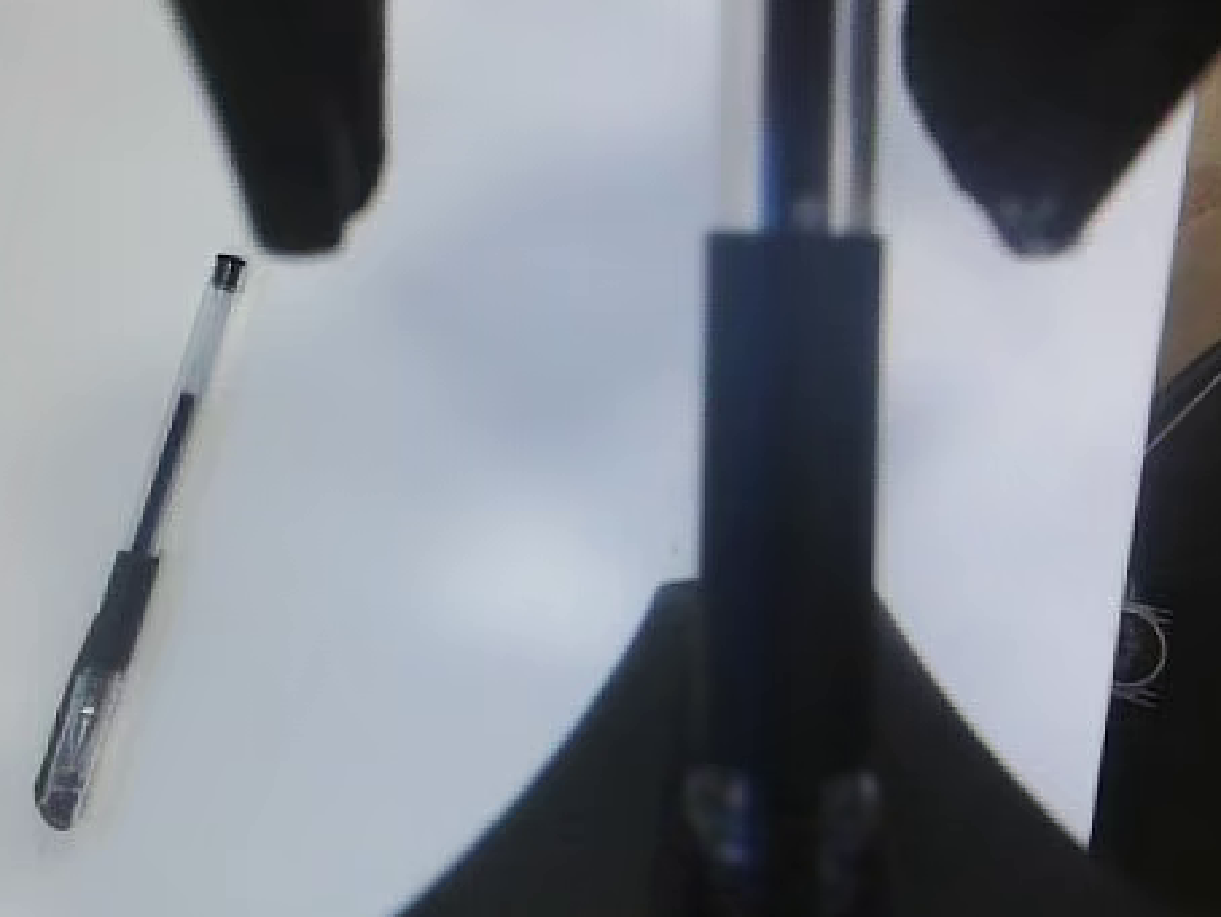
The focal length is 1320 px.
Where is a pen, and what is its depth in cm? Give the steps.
Pixel: (92, 687)
Edge pixels: (48, 825), (231, 256)
Span in pixels = sqrt((231 - 48)^2 + (825 - 256)^2) = 598 px
Physical span: about 15.0 cm
Depth = focal length * physical span / span in pixels = 1320 * 15.0 / 598 = 33.1 cm
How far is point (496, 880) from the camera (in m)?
0.074
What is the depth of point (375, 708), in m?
0.334
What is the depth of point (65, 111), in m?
0.386
